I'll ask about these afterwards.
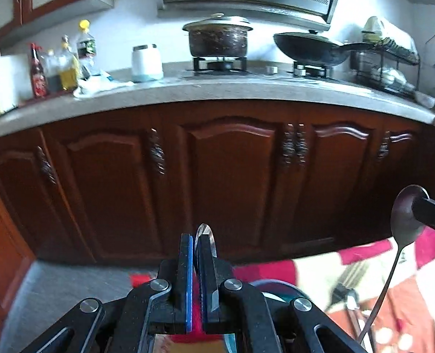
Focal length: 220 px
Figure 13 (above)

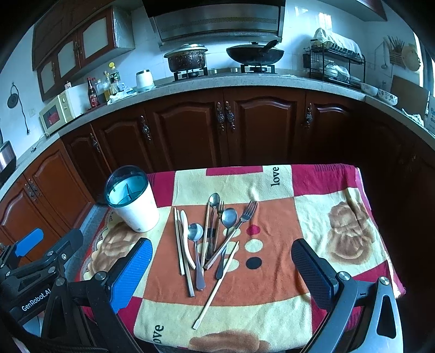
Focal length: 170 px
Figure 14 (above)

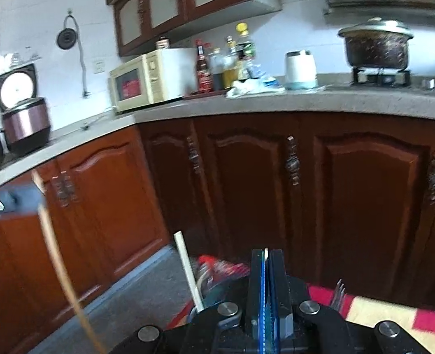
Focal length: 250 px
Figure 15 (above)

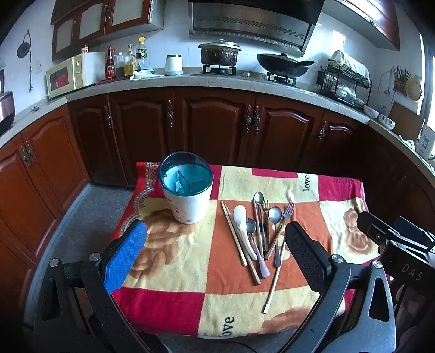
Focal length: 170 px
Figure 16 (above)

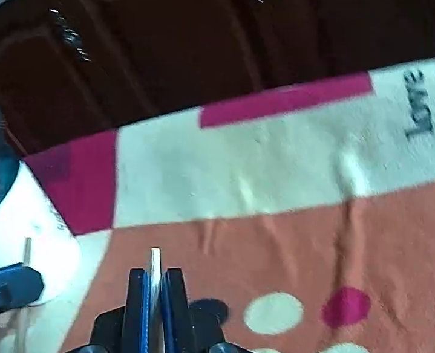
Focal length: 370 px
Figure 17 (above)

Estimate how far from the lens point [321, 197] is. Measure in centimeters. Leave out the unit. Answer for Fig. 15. 69.6
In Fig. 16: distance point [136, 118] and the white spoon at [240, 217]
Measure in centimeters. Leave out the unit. 78.6
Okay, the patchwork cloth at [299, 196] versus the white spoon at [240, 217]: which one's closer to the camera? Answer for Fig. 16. white spoon
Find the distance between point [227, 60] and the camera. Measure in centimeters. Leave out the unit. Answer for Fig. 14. 96.0
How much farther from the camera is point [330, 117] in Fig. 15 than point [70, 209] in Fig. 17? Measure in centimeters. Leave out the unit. 19.9
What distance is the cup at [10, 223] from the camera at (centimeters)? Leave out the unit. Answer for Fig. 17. 26.6
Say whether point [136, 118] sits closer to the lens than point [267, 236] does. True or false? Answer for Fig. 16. False
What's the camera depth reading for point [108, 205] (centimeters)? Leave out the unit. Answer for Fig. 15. 110.1
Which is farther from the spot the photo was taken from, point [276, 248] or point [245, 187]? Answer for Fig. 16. point [245, 187]
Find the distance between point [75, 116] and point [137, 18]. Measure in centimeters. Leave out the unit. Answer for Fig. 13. 69.7
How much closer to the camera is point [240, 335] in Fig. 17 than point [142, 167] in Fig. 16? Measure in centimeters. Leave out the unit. 27.9
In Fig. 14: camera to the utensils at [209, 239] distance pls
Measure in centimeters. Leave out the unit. 37.4
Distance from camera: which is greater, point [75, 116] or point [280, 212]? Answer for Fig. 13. point [280, 212]
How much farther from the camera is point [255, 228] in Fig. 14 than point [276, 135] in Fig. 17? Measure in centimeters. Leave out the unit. 6.2
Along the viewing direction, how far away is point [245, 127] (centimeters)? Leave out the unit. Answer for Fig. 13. 63.9
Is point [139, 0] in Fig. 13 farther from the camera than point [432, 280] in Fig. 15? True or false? True
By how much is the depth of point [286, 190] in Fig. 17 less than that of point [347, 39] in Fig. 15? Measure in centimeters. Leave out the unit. 33.6
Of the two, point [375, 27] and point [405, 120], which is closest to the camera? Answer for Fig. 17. point [405, 120]
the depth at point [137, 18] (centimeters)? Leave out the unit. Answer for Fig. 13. 86.1
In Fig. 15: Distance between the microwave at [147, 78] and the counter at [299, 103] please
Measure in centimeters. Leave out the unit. 94.6
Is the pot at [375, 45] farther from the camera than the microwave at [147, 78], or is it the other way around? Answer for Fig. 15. microwave
